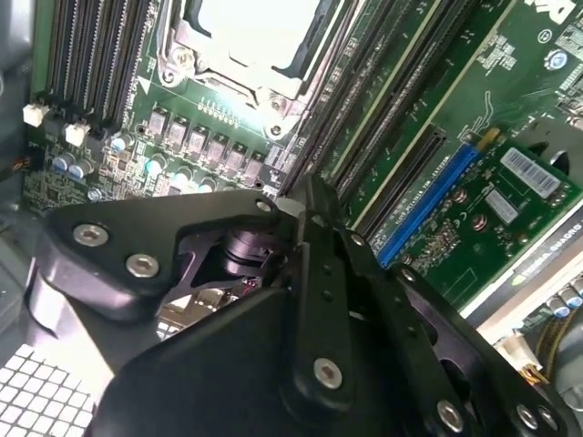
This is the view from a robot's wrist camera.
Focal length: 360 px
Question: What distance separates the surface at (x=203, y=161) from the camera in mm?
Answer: 188

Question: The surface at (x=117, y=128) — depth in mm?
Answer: 182

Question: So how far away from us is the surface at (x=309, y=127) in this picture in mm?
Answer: 174

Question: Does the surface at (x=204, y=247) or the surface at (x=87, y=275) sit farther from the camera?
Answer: surface at (x=204, y=247)

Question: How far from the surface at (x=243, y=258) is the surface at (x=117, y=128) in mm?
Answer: 117

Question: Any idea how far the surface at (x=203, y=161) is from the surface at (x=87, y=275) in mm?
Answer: 130

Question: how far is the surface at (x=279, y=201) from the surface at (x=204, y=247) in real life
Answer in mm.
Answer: 43

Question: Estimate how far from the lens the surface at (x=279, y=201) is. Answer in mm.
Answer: 135

